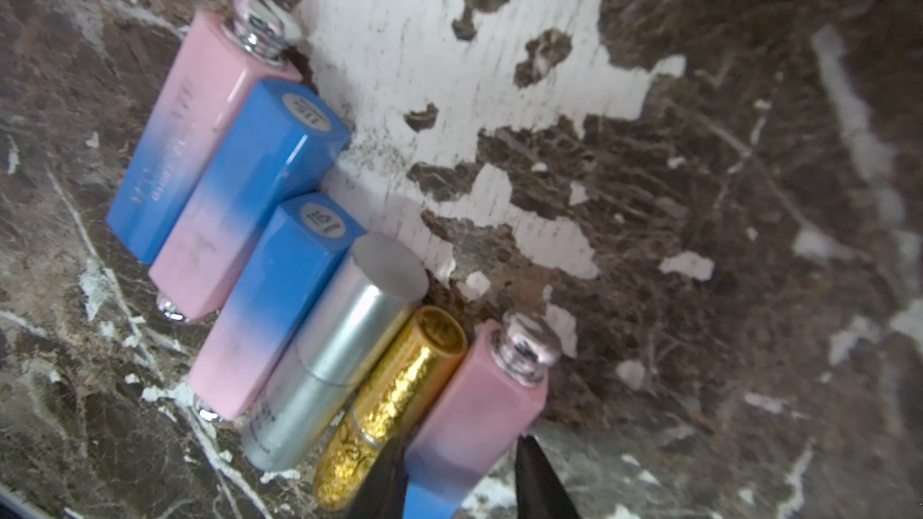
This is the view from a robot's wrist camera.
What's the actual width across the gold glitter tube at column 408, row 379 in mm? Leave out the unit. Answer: 17
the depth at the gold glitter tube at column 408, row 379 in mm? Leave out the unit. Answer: 97
